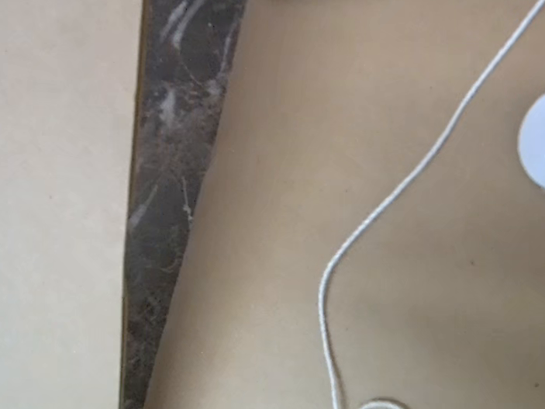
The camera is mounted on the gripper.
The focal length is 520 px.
Is the gap between the camera and the spot at pixel <176, 216> smaller than 32cm? Reply YES or NO.
YES
Let me know the depth of the spot at pixel <491, 68>. I need it in cm.
14.0cm.
From the viewpoint of this shot, is the spot at pixel <398, 310> under 9cm away? Reply YES or NO.
NO
The spot at pixel <308, 152> vs the spot at pixel <50, 178>, which is nearer the lens?
Looks like the spot at pixel <50, 178>.
